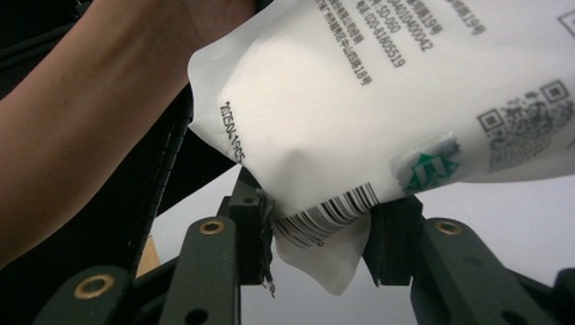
depth at point 545,46 = 6.4 centimetres.
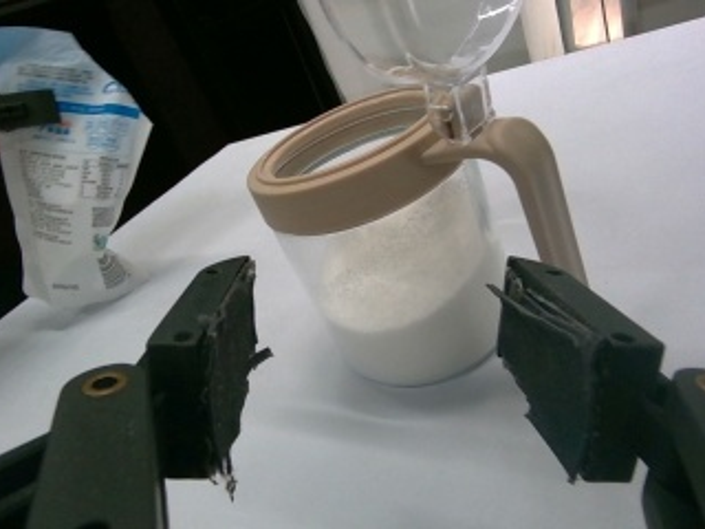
depth at point 76,433 = 5.8 centimetres.
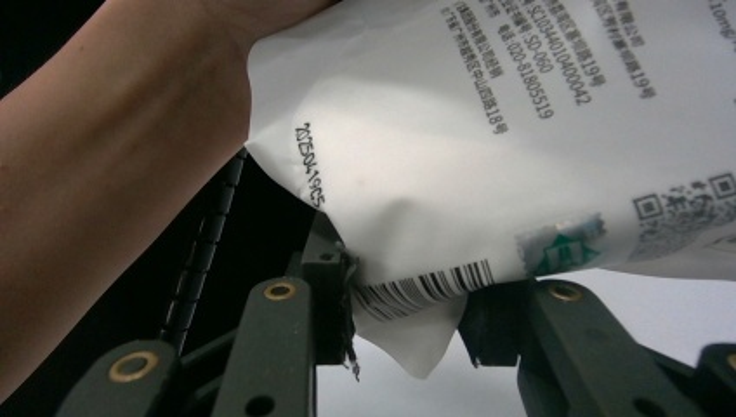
depth at point 587,99 = 6.8 centimetres.
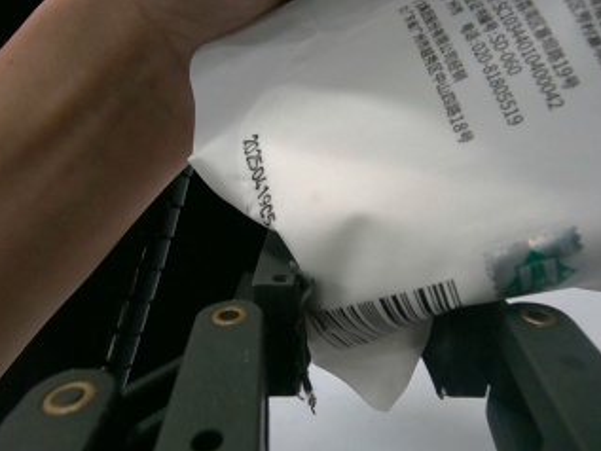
depth at point 317,249 = 8.0 centimetres.
